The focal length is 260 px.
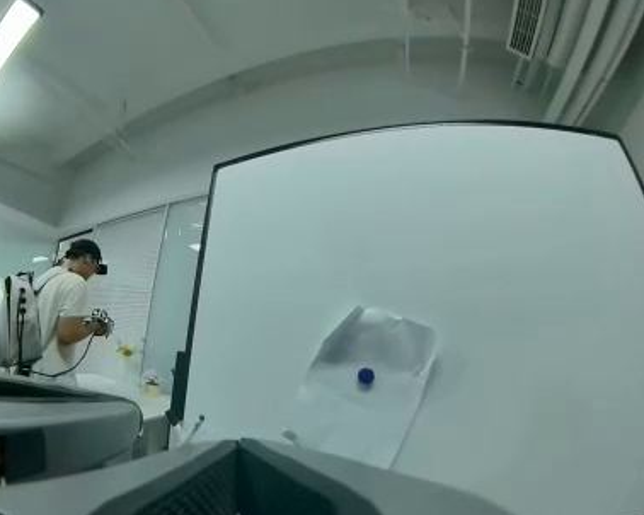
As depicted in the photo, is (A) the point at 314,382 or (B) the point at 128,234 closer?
(A) the point at 314,382

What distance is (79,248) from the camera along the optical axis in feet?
3.231

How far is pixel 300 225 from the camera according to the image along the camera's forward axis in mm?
597

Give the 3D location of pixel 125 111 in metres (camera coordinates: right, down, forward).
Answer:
(-1.803, -1.591, 1.992)

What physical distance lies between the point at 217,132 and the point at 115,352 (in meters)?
2.127

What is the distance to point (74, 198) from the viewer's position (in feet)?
7.923

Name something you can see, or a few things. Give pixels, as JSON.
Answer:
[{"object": "board", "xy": [511, 256]}]

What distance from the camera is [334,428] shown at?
1.351 feet

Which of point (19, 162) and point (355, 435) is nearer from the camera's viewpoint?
point (355, 435)

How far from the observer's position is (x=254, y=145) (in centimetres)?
198.1

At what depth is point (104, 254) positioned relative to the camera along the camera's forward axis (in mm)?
1945

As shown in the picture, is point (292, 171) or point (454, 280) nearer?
point (454, 280)

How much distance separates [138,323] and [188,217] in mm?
946

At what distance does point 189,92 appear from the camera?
2.117 metres

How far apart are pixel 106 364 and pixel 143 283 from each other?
783 millimetres

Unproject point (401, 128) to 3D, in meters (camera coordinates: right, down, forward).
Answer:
(0.204, -0.315, 0.646)

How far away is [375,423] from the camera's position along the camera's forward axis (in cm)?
40.6

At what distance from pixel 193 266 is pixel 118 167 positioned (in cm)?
187.0
